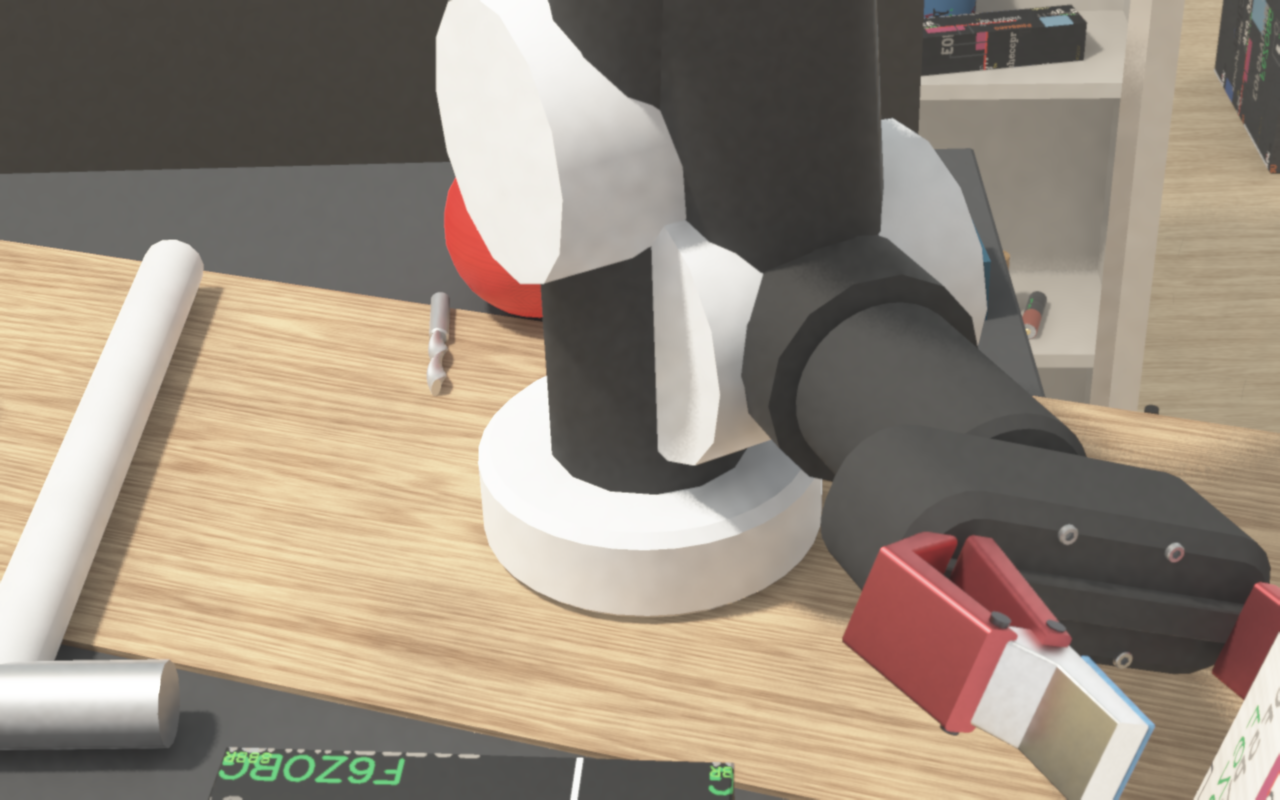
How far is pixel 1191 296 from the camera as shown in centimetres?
268.9

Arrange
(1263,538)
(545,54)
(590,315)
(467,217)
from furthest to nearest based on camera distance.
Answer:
(467,217) → (1263,538) → (590,315) → (545,54)

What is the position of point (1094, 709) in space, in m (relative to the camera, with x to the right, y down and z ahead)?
(0.094, 0.064, 0.434)

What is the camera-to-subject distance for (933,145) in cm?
208.8

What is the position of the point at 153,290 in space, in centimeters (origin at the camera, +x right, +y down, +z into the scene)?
(-19.4, -4.4, 83.7)

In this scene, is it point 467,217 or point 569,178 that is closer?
point 569,178

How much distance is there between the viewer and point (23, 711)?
63.4 centimetres

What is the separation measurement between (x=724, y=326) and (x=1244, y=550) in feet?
0.55

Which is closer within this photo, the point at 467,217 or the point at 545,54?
the point at 545,54

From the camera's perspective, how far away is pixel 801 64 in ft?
1.90

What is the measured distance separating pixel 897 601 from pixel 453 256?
1.349 ft

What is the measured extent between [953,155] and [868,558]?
50.1 centimetres

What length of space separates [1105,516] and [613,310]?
0.19 meters

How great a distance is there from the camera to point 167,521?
74.8 centimetres

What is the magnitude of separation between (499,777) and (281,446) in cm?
29.2

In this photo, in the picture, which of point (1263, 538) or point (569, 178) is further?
point (1263, 538)

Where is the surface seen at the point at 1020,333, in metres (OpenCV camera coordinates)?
(0.153, -0.027, 0.842)

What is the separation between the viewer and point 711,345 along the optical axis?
0.62 m

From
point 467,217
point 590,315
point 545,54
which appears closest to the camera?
point 545,54

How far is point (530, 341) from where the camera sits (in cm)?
84.4

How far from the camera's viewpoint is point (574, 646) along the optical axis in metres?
0.68

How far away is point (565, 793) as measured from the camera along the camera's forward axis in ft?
1.70

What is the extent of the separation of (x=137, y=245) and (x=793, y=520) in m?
0.37
